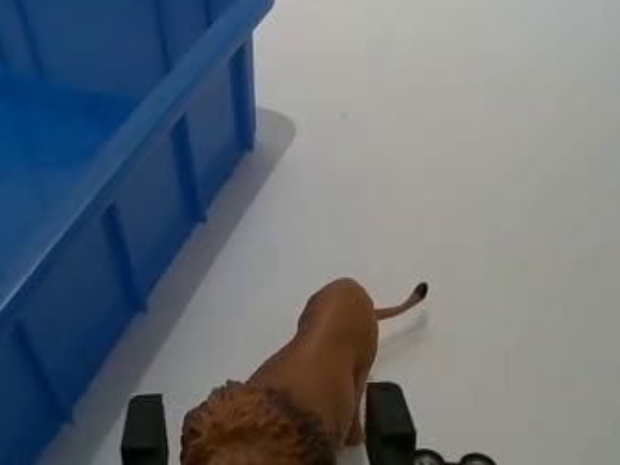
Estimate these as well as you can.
The point at [72, 256] or the brown lion seen at [295, 385], which one's closer?
The brown lion seen at [295, 385]

Tell me the distance from the viewpoint to the white table seen at [580, 157].
Approximately 31.5 cm

Determine whether the point at [273, 302] is positioned farther from the camera than the point at [70, 243].
Yes

What's the length of the vector from the point at [183, 272] to the brown lion seen at [295, 385]?
Approximately 10.8 cm

is the point at [295, 197] behind the point at [234, 328] depth-wise
Yes

does the point at [183, 272] sit further than 20 cm away from the lens
Yes

The point at [534, 390]: more than 10 cm from the lens or not?
Yes

